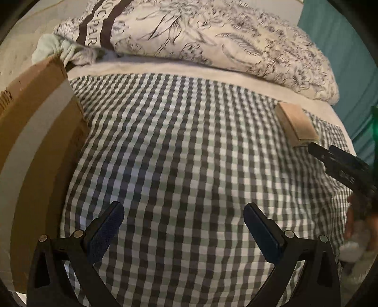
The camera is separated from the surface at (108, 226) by 0.077 meters.
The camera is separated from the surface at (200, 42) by 0.251 meters.
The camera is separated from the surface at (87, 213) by 0.146 meters.
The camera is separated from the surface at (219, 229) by 0.151 meters.
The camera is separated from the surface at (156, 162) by 0.188 meters.
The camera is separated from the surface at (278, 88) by 0.339 meters.
